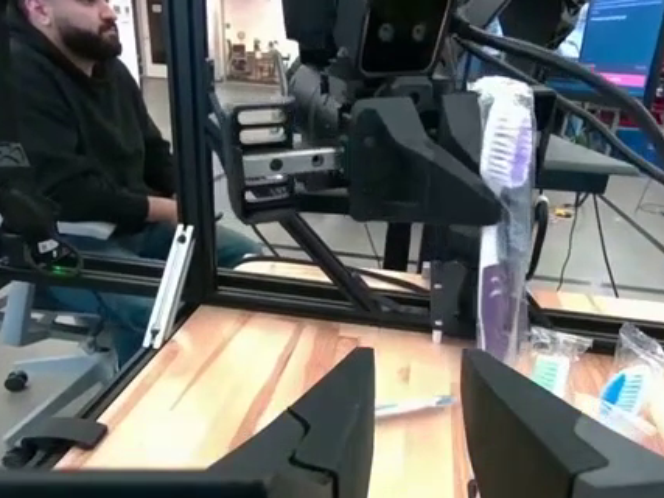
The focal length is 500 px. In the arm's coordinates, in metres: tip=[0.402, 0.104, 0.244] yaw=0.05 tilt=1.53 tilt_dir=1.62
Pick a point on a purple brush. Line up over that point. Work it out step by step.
Purple brush: at (501, 296)
Spot straight below the gripper: below the image
Gap right in the image ≈ 0.043 m
Gap up in the image ≈ 0.091 m
Image right, in the arm's axes = (cos(yaw), sin(yaw)) = (cos(0.05), sin(0.05)) = (0.999, 0.050)
Image up, in the arm's axes = (-sin(yaw), cos(yaw)) = (-0.050, 0.999)
Move = gap right × image right + gap up × image up = 0.043 × (0.999, 0.050) + 0.091 × (-0.050, 0.999) = (0.038, 0.093) m
Goal = tip + move = (0.402, 0.104) + (0.038, 0.093) = (0.440, 0.197) m
Distance to move = √(0.038² + 0.093²) = 0.100 m
Lined up to begin with (within 0.02 m)? 0.100 ≥ 0.02, so no
